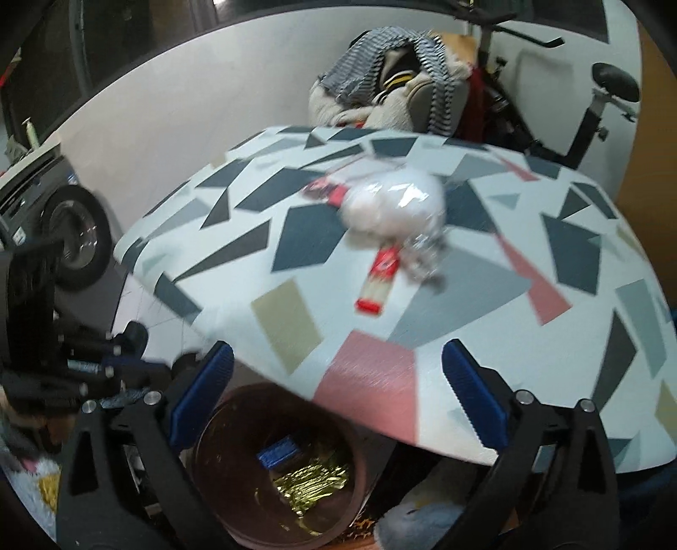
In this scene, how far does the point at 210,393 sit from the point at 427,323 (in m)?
0.173

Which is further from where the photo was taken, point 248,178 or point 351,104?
point 351,104

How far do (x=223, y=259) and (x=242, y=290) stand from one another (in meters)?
0.067

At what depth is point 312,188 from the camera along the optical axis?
14.78 inches

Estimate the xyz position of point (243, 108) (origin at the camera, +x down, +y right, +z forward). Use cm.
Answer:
(-74.0, -43.2, 96.2)

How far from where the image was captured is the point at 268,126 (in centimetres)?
106.3

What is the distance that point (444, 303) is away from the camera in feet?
0.705

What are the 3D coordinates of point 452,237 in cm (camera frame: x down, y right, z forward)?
(-3.8, 12.7, 27.3)

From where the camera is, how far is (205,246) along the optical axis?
330 millimetres

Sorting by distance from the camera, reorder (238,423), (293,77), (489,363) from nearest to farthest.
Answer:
(489,363) < (238,423) < (293,77)

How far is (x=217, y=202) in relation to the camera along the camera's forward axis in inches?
16.41

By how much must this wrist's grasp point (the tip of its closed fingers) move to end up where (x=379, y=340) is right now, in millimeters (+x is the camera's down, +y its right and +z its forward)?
(19, 32, 73)

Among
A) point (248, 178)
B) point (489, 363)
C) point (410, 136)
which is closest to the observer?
point (489, 363)

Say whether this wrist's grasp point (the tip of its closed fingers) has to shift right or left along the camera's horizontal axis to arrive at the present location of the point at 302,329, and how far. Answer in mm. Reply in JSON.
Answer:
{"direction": "left", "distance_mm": 32}

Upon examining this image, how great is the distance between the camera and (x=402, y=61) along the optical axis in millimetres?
645

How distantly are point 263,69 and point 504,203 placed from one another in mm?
1129

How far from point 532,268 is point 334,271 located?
214mm

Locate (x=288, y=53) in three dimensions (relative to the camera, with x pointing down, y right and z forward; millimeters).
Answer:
(-974, -223, 841)

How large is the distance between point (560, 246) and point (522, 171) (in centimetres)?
21.8

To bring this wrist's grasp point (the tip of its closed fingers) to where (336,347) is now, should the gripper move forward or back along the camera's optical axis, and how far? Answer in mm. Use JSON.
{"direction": "forward", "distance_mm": 74}

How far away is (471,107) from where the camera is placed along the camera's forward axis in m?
0.719

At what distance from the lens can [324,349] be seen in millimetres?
204

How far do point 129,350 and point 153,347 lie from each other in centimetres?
10.9

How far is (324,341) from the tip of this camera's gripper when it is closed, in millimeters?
84

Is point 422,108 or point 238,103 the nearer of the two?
point 422,108

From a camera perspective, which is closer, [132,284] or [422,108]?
[422,108]

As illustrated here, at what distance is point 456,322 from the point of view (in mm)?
201
